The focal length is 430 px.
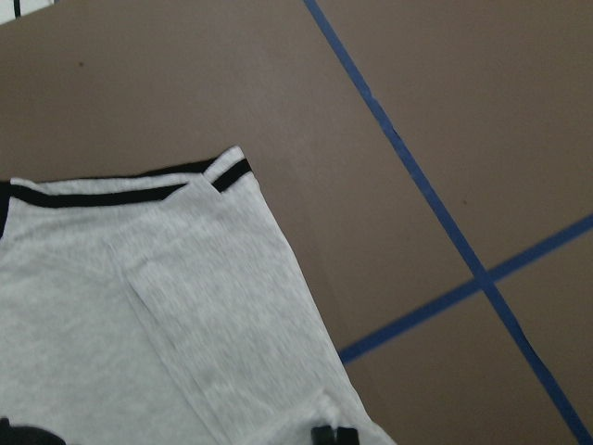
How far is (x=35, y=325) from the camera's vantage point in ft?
1.025

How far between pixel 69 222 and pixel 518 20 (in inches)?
16.80

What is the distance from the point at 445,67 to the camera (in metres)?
0.376

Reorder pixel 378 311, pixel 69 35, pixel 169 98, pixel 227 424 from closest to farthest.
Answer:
pixel 227 424 < pixel 378 311 < pixel 169 98 < pixel 69 35

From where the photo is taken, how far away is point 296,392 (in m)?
0.294

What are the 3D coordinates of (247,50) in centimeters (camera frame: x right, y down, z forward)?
(-4.5, -15.4, 38.6)

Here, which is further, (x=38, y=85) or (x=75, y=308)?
(x=38, y=85)

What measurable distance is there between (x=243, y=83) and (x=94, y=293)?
21.0cm

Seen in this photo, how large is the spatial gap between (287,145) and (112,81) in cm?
16.8

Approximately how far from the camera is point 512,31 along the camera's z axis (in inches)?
15.26

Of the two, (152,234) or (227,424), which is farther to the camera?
(152,234)

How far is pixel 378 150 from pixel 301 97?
81 mm

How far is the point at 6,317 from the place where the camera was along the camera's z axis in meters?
0.315

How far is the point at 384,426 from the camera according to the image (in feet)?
0.945

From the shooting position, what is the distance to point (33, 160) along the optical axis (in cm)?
35.4

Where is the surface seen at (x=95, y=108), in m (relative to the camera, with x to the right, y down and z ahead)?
(-0.174, -0.097, 0.369)

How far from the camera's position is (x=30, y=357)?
30.5cm

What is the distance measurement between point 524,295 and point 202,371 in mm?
239

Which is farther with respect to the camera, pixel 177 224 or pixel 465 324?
pixel 177 224

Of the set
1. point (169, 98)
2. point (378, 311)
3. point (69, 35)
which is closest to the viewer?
point (378, 311)

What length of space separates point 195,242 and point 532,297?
0.830 feet

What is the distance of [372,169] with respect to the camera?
34.7 centimetres

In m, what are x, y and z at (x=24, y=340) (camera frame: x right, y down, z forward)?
(-0.198, 0.087, 0.309)
